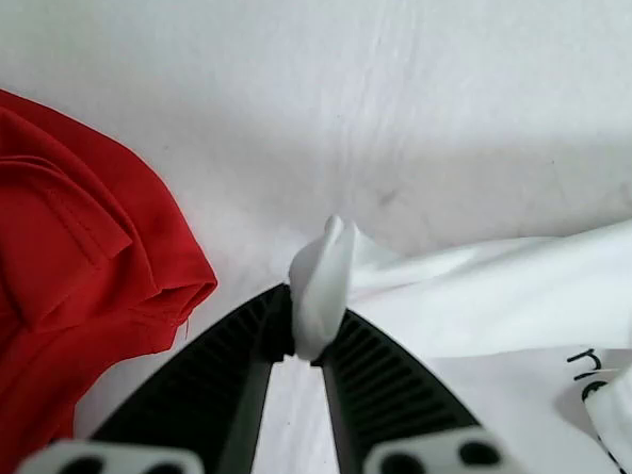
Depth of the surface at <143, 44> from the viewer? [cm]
20.5
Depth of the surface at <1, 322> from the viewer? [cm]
18.7
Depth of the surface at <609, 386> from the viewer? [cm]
18.7
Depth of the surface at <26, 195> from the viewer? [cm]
19.1
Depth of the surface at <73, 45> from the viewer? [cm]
20.8
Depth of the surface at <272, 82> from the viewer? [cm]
20.2
